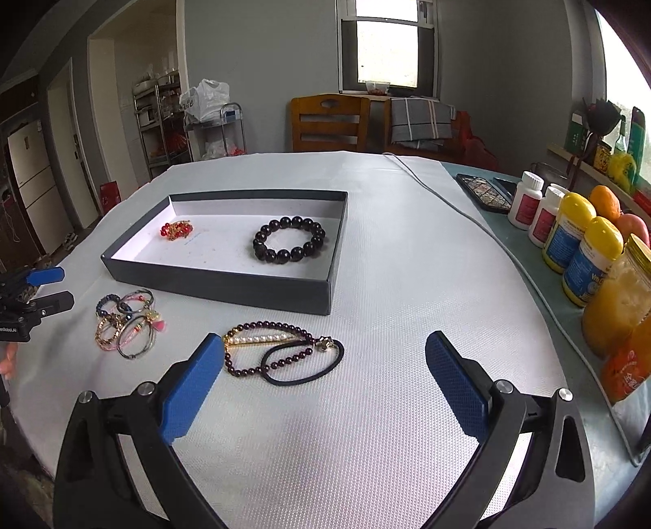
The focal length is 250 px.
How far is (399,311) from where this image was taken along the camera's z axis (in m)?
0.214

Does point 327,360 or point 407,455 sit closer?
point 407,455

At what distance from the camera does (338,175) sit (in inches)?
18.43

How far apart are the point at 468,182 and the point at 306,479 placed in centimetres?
54.5

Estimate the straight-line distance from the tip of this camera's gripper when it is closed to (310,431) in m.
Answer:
0.072

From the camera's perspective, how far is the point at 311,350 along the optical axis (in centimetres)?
18.1

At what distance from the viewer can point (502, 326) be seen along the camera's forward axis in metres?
0.189

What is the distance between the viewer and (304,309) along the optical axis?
0.210 meters

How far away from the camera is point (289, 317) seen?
0.697 feet

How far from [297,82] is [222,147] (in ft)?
1.727

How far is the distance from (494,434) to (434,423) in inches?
4.53

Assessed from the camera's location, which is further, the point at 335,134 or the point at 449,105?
the point at 335,134

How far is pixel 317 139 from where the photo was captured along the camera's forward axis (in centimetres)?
121.3

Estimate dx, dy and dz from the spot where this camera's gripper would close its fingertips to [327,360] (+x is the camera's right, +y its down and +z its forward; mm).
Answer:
(2, 34, 51)

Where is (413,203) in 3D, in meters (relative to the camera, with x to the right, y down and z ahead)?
(0.145, -0.102, 0.374)

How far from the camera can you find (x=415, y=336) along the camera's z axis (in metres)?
0.192

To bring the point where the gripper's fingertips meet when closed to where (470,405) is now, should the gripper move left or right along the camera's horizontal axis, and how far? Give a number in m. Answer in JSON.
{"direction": "right", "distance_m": 0.048}

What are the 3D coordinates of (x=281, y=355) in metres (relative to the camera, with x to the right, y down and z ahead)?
(-0.032, 0.069, 0.184)

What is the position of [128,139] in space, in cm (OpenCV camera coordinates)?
(-191.8, -125.7, 166.4)

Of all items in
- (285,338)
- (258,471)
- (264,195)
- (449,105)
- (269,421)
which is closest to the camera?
(258,471)

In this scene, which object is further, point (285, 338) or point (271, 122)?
point (271, 122)

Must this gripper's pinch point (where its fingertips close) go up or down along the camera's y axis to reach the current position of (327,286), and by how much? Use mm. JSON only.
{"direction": "up", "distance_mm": 22}

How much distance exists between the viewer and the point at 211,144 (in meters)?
1.097

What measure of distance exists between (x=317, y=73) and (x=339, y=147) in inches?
17.48

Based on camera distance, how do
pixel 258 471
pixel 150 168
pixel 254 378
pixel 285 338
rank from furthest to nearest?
1. pixel 150 168
2. pixel 285 338
3. pixel 254 378
4. pixel 258 471

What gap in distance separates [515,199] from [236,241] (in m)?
0.436

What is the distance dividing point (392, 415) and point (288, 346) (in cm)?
9.4
